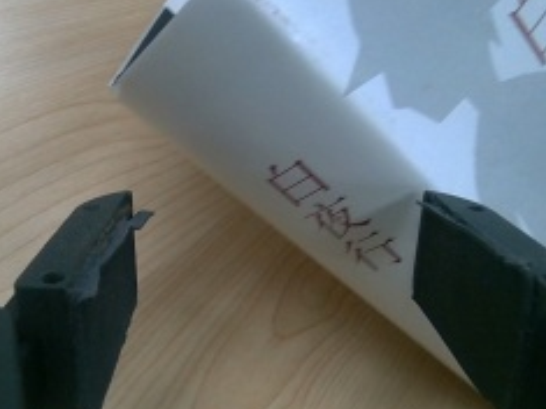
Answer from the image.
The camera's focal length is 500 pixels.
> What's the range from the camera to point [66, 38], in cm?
~24.2 cm
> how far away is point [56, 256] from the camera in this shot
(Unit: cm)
~7.3 cm
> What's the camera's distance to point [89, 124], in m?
~0.210 m
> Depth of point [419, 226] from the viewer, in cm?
~9.9 cm
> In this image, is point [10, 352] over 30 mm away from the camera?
yes
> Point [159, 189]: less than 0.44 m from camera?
yes
